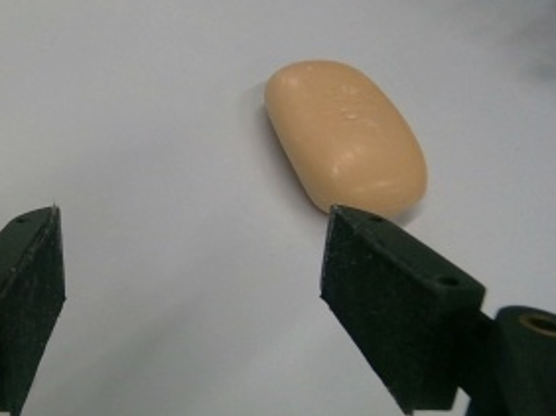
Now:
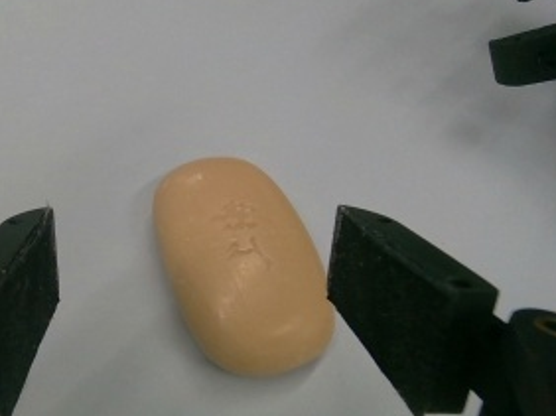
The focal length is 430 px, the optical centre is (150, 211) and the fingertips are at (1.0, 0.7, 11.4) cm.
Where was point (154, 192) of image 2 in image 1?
[264, 84]
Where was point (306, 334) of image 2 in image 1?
[405, 185]
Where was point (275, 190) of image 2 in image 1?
[372, 84]
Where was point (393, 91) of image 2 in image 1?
[470, 34]
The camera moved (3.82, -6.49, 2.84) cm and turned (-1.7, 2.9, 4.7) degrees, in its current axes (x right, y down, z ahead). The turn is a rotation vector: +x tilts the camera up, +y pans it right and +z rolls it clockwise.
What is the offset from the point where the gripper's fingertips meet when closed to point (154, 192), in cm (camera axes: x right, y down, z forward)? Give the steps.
Same point in image 1: (264, 84)
Lens distortion: small
Corrected for the turn = (264, 84) rotated by (1.7, -2.9, -4.7) degrees = (231, 64)
Shift in y = 64 - 192 = -128 px
Pixels from centre = 64 - 211 = -147 px
Depth = (focal length × move down - pixels from centre × move ahead) / shift = (430 × (-6.49) - (-147) × 2.84) / (-128) = (-2790.7 - (-417.48)) / (-128) = -2373.22 / (-128) = 18.5 cm
Right of the camera = (x - centre x) × depth / focal length = (154 - 150) × 18.5 / 430 = 0.2 cm
Down from the camera = (y - centre y) × depth / focal length = (192 - 211) × 18.5 / 430 = -0.8 cm
From the fingertips = (right, down, depth) - fingertips = (0.2, -0.8, 18.5) - (1.0, 0.7, 11.4) = (-0.8, -1.5, 7.1) cm
Would the fingertips close on that exact spot? no
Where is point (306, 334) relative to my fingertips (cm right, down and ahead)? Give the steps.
Same point in image 1: (405, 185)
Lens distortion: small
Corrected for the turn = (405, 185) rotated by (1.7, -2.9, -4.7) degrees = (374, 154)
Shift in y = 154 - 334 = -180 px
Pixels from centre = 154 - 211 = -57 px
Depth = (focal length × move down - pixels from centre × move ahead) / shift = (430 × (-6.49) - (-57) × 2.84) / (-180) = (-2790.7 - (-161.88)) / (-180) = -2628.82 / (-180) = 14.6 cm
Right of the camera = (x - centre x) × depth / focal length = (306 - 150) × 14.6 / 430 = 5.3 cm
Down from the camera = (y - centre y) × depth / focal length = (334 - 211) × 14.6 / 430 = 4.2 cm
From the fingertips = (right, down, depth) - fingertips = (5.3, 4.2, 14.6) - (1.0, 0.7, 11.4) = (4.3, 3.5, 3.2) cm
Would the fingertips close on that exact spot? no
